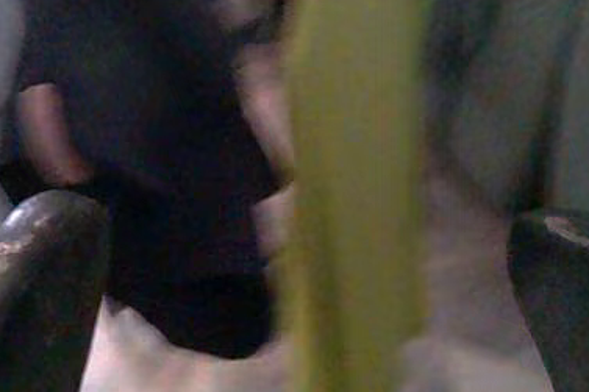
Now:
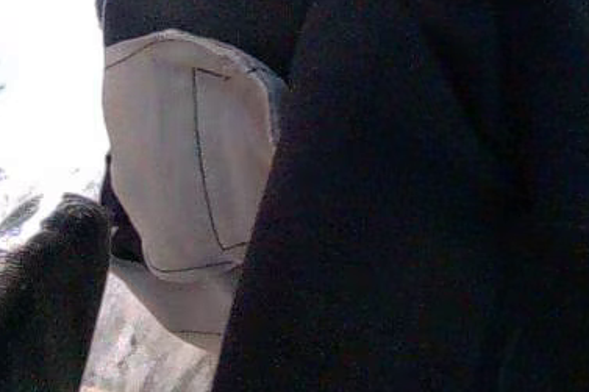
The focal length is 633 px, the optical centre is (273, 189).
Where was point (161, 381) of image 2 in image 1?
out of view
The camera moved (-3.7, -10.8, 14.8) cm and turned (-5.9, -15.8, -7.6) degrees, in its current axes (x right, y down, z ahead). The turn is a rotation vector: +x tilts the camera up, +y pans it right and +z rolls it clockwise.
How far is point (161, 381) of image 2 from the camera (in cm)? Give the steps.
Same point in image 1: out of view, so can't triangulate
Estimated depth ≈ 86.0 cm
